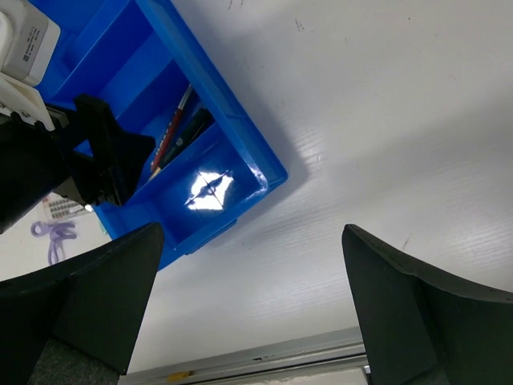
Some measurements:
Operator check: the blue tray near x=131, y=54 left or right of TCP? left
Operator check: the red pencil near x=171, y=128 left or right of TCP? left
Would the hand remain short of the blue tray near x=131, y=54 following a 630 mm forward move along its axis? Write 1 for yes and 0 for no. 0
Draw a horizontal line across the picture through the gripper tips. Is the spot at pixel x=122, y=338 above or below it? In the picture, the spot at pixel x=122, y=338 is below the gripper tips.
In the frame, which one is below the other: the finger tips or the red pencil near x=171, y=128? The finger tips appear below the red pencil near x=171, y=128 in the frame.
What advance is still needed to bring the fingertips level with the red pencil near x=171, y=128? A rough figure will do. I'd say 23 cm.
